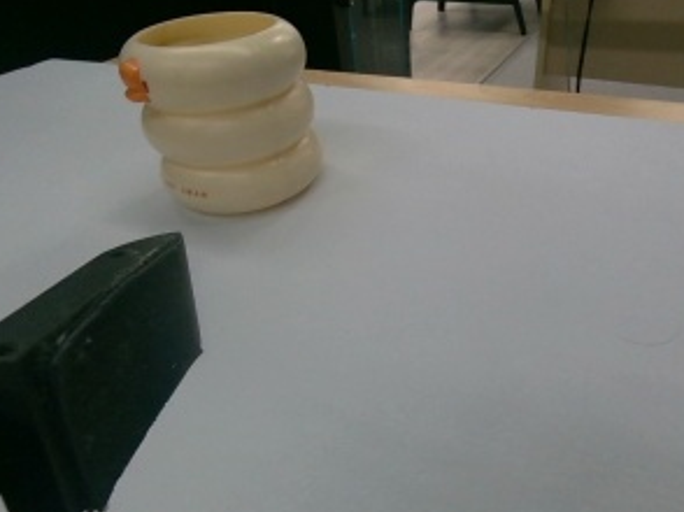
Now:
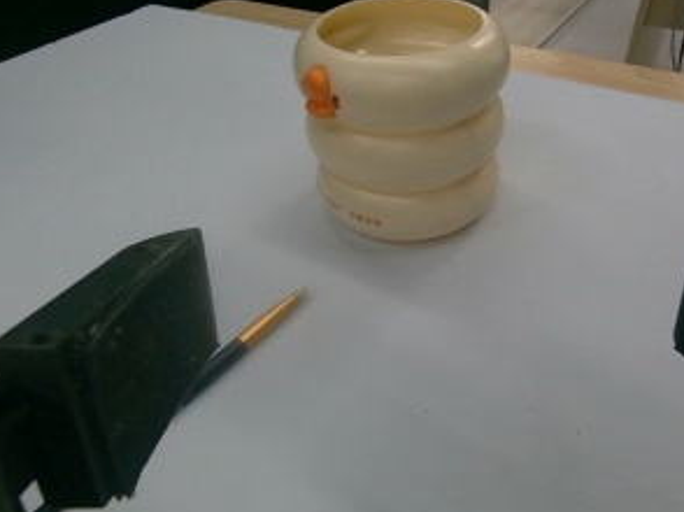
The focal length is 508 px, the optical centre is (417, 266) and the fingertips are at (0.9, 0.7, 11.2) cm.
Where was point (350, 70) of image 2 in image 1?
[162, 61]
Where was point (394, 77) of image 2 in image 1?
[201, 63]
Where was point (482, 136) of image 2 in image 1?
[291, 114]
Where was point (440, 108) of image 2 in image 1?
[241, 86]
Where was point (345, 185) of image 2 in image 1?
[178, 166]
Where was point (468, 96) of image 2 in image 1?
[270, 77]
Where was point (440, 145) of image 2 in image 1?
[250, 120]
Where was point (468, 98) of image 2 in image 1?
[270, 79]
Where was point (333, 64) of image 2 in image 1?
[146, 56]
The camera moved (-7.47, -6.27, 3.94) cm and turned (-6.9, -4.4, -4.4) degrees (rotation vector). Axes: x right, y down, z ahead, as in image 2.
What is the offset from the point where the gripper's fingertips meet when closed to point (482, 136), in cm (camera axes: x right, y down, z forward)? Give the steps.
Same point in image 1: (291, 114)
Lens distortion: small
Corrected for the turn = (291, 114) rotated by (6.9, 4.4, 4.4) degrees = (342, 39)
Shift in x = 342 - 482 = -140 px
Pixels from centre = 342 - 417 = -75 px
Depth = (focal length × move right - pixels from centre × move ahead) / shift = (508 × (-7.47) - (-75) × 3.94) / (-140) = (-3794.76 - (-295.5)) / (-140) = -3499.26 / (-140) = 25.0 cm
Right of the camera = (x - centre x) × depth / focal length = (482 - 417) × 25.0 / 508 = 3.2 cm
Down from the camera = (y - centre y) × depth / focal length = (136 - 266) × 25.0 / 508 = -6.4 cm
From the fingertips = (right, down, depth) - fingertips = (3.2, -6.4, 25.0) - (0.9, 0.7, 11.2) = (2.3, -7.1, 13.8) cm
If I closed now, would that point be between the fingertips? no
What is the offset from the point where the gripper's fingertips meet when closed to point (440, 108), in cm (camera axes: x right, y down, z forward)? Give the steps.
Same point in image 1: (241, 86)
Lens distortion: small
Corrected for the turn = (241, 86) rotated by (6.9, 4.4, 4.4) degrees = (293, 7)
Shift in x = 293 - 440 = -147 px
Pixels from centre = 293 - 417 = -124 px
Depth = (focal length × move right - pixels from centre × move ahead) / shift = (508 × (-7.47) - (-124) × 3.94) / (-147) = (-3794.76 - (-488.56)) / (-147) = -3306.2 / (-147) = 22.5 cm
Right of the camera = (x - centre x) × depth / focal length = (440 - 417) × 22.5 / 508 = 1.0 cm
Down from the camera = (y - centre y) × depth / focal length = (108 - 266) × 22.5 / 508 = -7.0 cm
From the fingertips = (right, down, depth) - fingertips = (1.0, -7.0, 22.5) - (0.9, 0.7, 11.2) = (0.1, -7.7, 11.3) cm
If I closed now, would that point be between the fingertips? no
